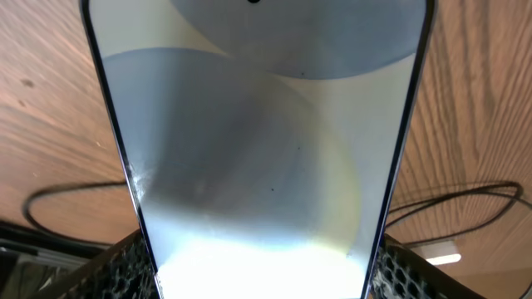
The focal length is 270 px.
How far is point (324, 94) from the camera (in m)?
0.062
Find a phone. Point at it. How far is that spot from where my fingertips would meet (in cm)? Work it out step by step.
Where the fingertips would meet: at (264, 245), depth ≈ 9.5 cm
Phone: at (259, 88), depth ≈ 6.2 cm
Forward = object depth − fingertip depth = 6.2 − 9.5 = -3.3 cm
Right of the fingertips ≈ -0.1 cm
Down from the fingertips ≈ -4.8 cm
Distance = √(forward² + right² + down²) = √((-3.3)² + (-0.1)² + (-4.8)²) = 5.8 cm
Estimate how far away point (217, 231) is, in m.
0.079
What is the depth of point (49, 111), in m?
0.176
